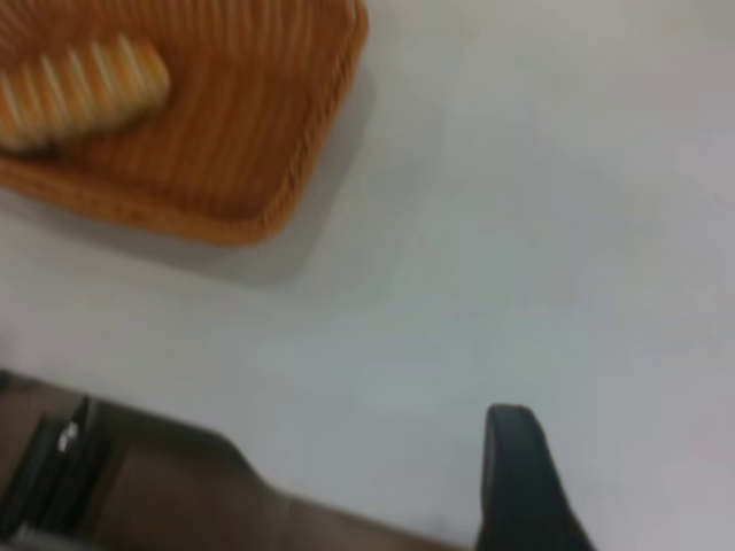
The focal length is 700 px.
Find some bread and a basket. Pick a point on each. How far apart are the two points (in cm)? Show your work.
Bread: pixel (79, 92), depth ≈ 50.2 cm
Basket: pixel (311, 148), depth ≈ 45.1 cm
Offset across the image ≈ 17.5 cm
Depth offset = 50.2 − 45.1 = 5.1 cm
Distance = √(offset across the image² + depth offset²) = √(17.5² + 5.1²) = 18.2 cm
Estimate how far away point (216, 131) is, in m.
0.546
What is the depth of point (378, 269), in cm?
52.2
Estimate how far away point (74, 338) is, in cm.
51.2
